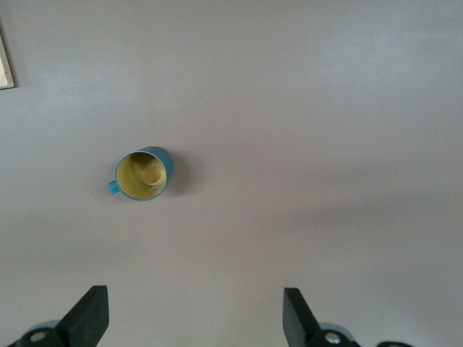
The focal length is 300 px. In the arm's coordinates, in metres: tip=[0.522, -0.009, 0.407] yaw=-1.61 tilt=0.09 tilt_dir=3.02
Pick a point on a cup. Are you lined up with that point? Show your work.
Cup: pixel (143, 171)
Going straight down, the gripper lands at: (211, 173)
Offset right in the picture ≈ -0.127 m
Offset up in the picture ≈ 0.007 m
Picture right, in the arm's axes = (cos(yaw), sin(yaw)) = (cos(-1.61), sin(-1.61)) = (-0.039, -0.999)
Picture up, in the arm's axes = (-sin(yaw), cos(yaw)) = (0.999, -0.039)
Move = offset right * picture right + offset up * picture up = -0.127 * (-0.039, -0.999) + 0.007 * (0.999, -0.039) = (0.012, 0.127) m
Goal = tip + move = (0.522, -0.009) + (0.012, 0.127) = (0.534, 0.118) m
Length of the move = sqrt(0.012^2 + 0.127^2) = 0.128 m
Lined up (within 0.02 m)? 0.128 >= 0.02, so no
